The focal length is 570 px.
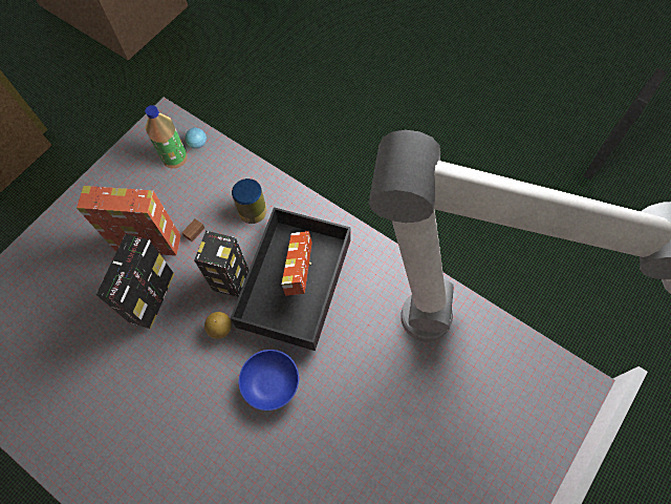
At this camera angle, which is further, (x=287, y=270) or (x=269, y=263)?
(x=269, y=263)

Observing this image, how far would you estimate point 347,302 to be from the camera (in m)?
1.384

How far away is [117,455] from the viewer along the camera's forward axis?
1.249m

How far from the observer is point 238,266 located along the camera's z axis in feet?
4.336

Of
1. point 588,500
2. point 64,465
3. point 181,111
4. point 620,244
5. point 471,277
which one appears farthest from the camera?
point 471,277

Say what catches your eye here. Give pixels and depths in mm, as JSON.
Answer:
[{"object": "bowl", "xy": [268, 379], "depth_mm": 1307}, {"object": "ball", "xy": [195, 138], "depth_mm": 1528}, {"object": "block", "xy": [193, 230], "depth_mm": 1446}, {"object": "box", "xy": [221, 263], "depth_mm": 1225}]

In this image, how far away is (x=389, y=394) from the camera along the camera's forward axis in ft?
4.242

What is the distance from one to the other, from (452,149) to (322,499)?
1.873 meters

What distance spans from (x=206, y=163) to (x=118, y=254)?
0.428 meters

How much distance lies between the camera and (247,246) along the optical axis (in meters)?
1.451

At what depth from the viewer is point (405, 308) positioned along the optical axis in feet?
4.394

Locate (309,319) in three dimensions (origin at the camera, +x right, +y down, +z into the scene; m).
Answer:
(-0.062, 0.163, 1.365)

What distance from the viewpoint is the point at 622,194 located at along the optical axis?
8.402ft

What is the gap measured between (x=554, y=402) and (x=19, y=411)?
1.213 m

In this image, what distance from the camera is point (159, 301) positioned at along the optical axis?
1376 millimetres

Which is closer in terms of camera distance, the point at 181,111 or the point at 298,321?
the point at 298,321

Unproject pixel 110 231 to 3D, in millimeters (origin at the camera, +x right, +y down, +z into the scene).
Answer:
(-532, -48, 1341)

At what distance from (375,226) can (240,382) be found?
136.7cm
